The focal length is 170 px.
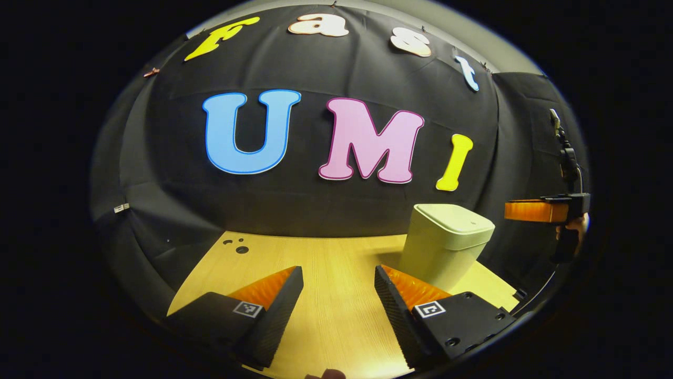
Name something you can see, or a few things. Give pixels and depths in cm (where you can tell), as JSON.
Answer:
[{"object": "wooden desktop", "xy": [336, 311], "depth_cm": 34.5}, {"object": "pale cream garbage bin", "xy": [447, 243], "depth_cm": 29.5}, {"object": "mount", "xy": [565, 152]}]

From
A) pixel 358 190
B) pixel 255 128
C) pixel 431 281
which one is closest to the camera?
pixel 431 281

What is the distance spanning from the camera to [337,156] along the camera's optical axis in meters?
0.523

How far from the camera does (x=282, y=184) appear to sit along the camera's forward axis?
1.744 feet

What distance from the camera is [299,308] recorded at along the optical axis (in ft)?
1.120

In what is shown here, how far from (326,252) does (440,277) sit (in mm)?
422

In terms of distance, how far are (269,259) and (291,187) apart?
0.302 metres

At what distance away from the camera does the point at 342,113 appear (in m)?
0.466

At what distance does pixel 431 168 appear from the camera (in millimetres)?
607

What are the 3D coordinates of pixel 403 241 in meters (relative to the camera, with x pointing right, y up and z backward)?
(0.305, -0.247, -0.713)

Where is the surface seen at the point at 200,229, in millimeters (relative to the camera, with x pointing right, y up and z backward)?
(-590, -167, -531)

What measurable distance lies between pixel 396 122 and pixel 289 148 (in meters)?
0.375

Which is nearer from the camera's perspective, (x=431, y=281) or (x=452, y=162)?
(x=431, y=281)

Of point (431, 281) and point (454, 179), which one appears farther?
point (454, 179)

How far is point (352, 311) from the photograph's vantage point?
345 millimetres

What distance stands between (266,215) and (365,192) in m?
0.376

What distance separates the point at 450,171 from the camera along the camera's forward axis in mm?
626

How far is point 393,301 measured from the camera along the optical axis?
0.086m
